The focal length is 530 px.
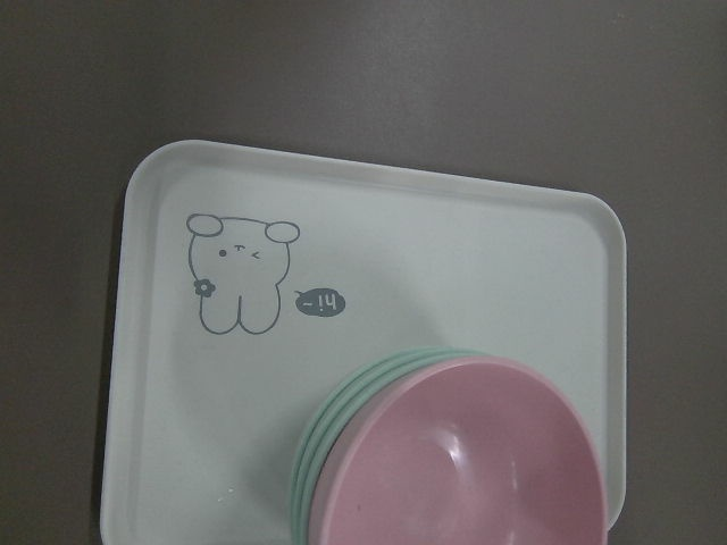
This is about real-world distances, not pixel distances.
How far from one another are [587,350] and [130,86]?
12.49 inches

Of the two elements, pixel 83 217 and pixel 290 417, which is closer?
pixel 83 217

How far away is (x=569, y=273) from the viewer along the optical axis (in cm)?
35.1

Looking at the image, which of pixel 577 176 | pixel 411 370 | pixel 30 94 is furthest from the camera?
pixel 577 176

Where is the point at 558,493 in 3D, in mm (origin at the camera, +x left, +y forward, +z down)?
(-97, 263, 109)

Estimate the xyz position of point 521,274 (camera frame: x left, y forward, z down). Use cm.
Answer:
(-10.1, 33.9, -0.1)

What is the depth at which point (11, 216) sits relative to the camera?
0.254 meters

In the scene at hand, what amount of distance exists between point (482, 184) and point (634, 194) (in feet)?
0.405

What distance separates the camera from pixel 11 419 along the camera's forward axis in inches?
9.76

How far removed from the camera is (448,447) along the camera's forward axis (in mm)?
286

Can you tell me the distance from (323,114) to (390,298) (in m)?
0.114

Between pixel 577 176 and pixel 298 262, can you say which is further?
pixel 577 176

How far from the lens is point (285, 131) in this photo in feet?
0.978

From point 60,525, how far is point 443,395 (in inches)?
7.64

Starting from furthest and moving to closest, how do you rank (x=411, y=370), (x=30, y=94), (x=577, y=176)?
(x=577, y=176) > (x=30, y=94) > (x=411, y=370)

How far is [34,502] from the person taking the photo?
24.8 centimetres

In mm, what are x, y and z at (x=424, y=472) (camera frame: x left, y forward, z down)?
(-32, 283, 106)

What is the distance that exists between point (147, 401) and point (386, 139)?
0.646ft

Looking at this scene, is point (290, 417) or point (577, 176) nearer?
point (290, 417)

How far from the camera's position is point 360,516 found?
267 mm

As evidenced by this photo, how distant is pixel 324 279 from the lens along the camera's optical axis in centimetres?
29.9

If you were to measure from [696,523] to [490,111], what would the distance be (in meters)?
0.322

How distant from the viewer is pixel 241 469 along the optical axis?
27.8 centimetres
